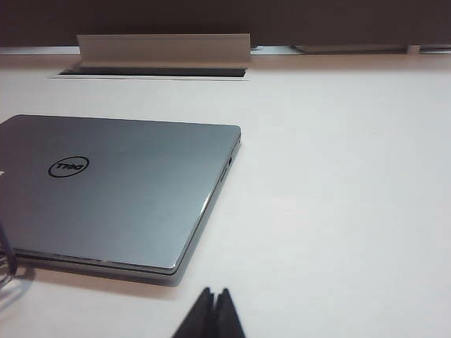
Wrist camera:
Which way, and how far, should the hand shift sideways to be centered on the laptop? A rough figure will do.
Best guess: 125 mm to the left.
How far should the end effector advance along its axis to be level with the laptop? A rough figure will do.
It's 201 mm.
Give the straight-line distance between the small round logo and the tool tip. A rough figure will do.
I estimate 336 mm.
